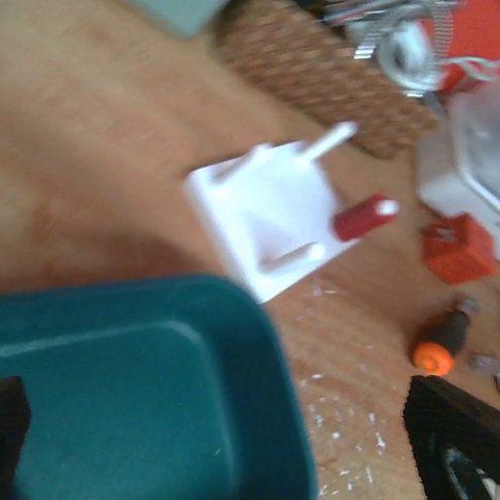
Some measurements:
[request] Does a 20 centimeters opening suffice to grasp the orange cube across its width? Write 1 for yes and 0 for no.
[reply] 1
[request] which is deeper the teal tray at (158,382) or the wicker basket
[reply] wicker basket
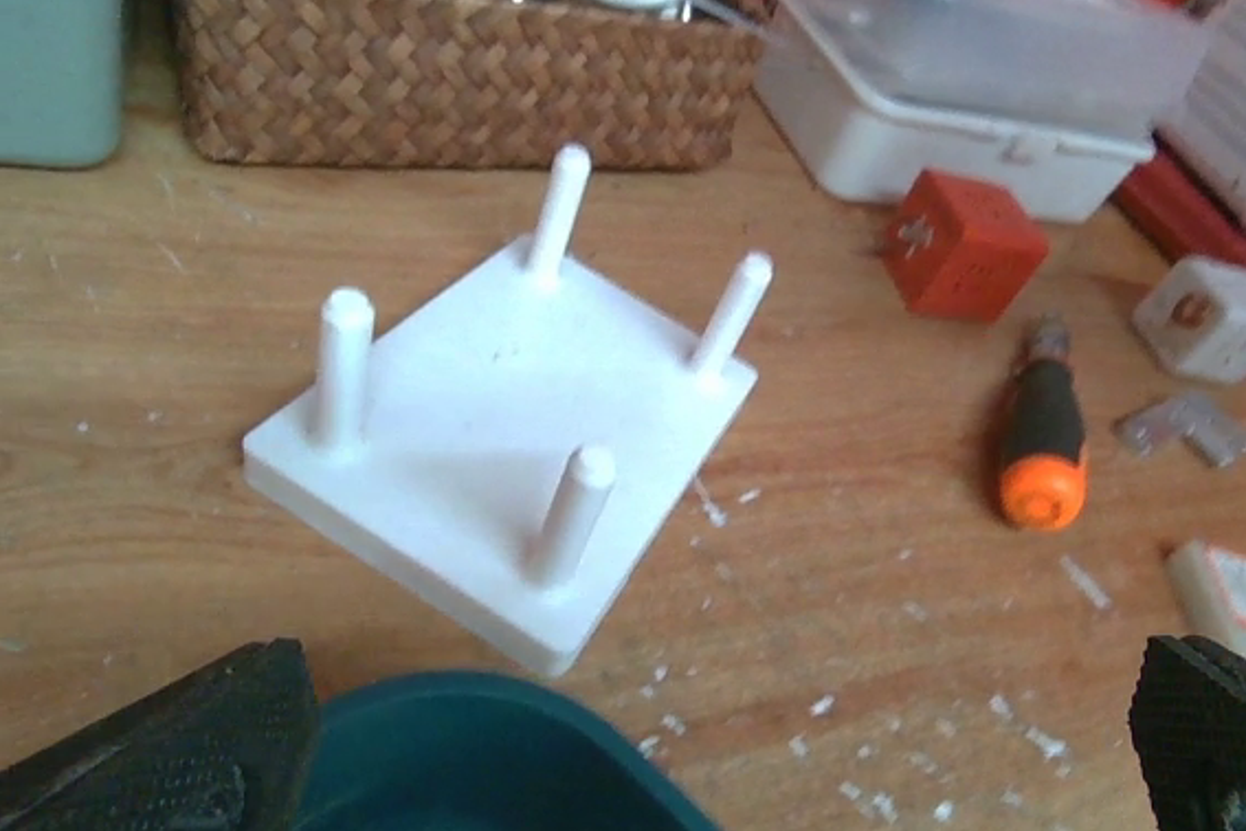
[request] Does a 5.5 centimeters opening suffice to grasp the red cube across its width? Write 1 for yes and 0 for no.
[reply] 0
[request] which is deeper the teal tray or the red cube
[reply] red cube
